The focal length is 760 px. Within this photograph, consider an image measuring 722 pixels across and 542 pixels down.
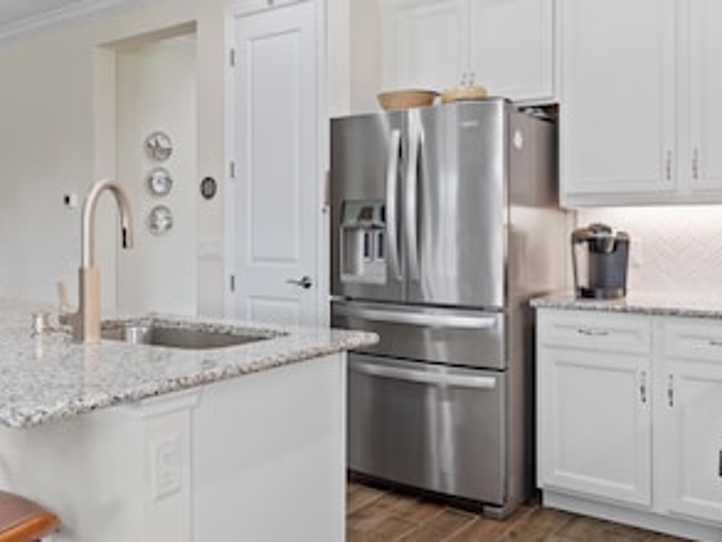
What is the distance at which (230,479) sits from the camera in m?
1.75

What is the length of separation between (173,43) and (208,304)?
2.37 meters

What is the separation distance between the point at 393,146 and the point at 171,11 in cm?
191

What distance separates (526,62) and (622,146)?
1.94ft

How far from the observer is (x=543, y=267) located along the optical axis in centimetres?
348

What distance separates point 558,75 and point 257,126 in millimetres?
1586

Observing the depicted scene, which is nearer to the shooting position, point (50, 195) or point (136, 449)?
point (136, 449)

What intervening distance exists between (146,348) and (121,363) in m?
0.19

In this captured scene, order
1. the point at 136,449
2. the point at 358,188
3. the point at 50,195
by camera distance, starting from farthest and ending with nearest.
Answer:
the point at 50,195 > the point at 358,188 > the point at 136,449

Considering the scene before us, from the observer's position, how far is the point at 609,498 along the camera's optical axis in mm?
3160

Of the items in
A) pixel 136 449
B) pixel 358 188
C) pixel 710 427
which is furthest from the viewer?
pixel 358 188

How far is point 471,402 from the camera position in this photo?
325 centimetres

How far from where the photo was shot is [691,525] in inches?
119

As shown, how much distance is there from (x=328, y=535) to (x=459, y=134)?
179 centimetres

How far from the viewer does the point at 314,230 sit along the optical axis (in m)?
3.83

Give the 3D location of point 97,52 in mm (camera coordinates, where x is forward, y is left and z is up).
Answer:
(4873, 1733, 1432)

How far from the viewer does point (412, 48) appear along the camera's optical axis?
382 cm

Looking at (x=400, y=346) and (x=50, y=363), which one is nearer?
(x=50, y=363)

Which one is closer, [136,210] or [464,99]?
[464,99]

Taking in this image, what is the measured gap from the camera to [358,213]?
3559 millimetres

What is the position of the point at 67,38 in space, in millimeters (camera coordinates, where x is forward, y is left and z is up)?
(5040, 1996, 1584)

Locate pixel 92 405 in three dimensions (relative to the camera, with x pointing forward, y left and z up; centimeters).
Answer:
(132, 47, -23)

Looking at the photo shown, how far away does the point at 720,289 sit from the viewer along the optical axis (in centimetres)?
338
